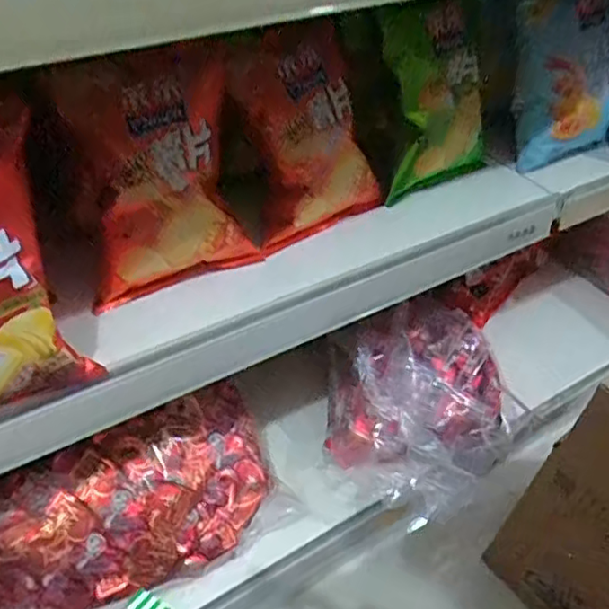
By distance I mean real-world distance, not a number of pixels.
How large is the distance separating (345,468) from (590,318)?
0.579 metres

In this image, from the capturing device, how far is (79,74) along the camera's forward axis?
464 mm

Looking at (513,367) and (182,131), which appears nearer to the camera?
(182,131)

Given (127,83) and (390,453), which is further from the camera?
(390,453)

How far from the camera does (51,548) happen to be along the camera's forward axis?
0.580 meters

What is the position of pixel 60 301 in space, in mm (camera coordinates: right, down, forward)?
(-232, -3, 572)

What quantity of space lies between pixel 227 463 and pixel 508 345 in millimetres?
646

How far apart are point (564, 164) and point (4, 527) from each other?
79.6cm

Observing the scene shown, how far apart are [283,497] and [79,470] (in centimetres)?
27.9

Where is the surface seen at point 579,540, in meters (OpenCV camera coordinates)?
(0.337, 0.289, 0.737)

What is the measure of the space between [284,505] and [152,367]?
1.094 ft

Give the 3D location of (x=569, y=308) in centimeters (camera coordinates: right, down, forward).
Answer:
(48.3, 0.8, 110.7)

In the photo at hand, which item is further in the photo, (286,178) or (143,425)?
(143,425)

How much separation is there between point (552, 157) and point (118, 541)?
707 millimetres

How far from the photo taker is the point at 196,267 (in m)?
0.570

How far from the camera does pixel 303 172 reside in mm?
607

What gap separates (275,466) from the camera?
2.664 feet

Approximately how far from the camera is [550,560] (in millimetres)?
802

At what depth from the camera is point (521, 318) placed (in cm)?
110.4

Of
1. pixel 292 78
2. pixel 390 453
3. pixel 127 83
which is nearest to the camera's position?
pixel 127 83

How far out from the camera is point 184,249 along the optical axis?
0.537 meters

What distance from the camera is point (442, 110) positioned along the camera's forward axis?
27.37 inches

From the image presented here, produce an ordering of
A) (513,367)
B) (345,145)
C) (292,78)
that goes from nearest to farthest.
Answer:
(292,78) < (345,145) < (513,367)
